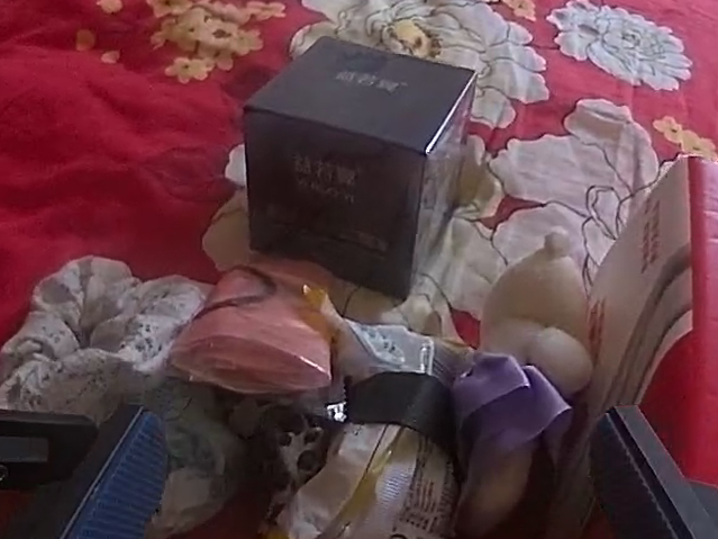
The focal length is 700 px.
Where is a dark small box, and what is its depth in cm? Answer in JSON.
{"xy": [356, 133], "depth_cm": 24.7}
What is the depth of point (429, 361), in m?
0.224
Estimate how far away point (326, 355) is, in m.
0.198
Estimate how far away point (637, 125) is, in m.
0.369
